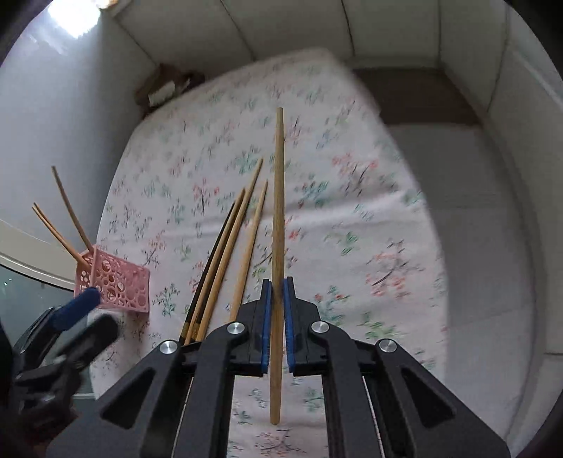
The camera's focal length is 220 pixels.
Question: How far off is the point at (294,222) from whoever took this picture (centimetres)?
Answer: 22.9 centimeters, roughly.

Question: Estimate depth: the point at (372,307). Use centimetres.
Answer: Estimated at 17.0 centimeters.

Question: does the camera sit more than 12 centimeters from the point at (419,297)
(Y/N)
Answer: Y

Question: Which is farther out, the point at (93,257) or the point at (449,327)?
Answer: The point at (93,257) is the more distant one.

